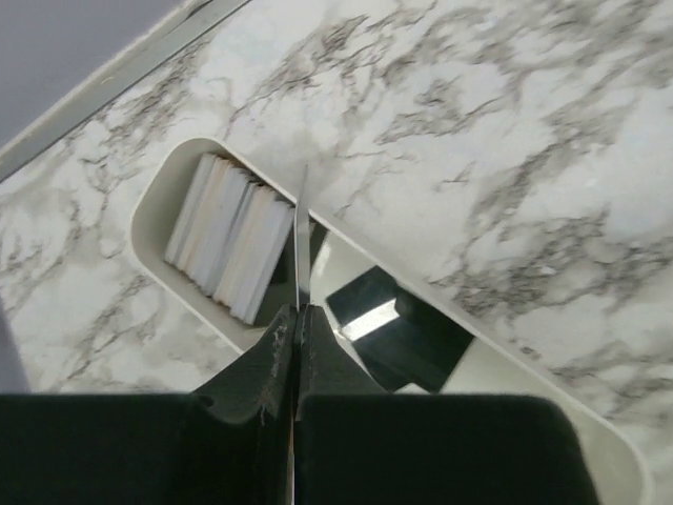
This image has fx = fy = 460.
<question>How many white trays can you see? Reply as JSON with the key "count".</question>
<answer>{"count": 1}</answer>
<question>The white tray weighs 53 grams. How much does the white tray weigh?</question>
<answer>The white tray weighs 53 grams.</answer>
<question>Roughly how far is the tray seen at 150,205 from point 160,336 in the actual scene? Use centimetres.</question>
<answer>13.0 cm</answer>
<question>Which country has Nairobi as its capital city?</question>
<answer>Nairobi is the capital city of Kenya.</answer>
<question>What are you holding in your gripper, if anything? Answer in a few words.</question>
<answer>A thin, flat object, seen edge-on</answer>
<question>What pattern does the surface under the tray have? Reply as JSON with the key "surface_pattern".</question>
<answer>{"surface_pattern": "marble"}</answer>
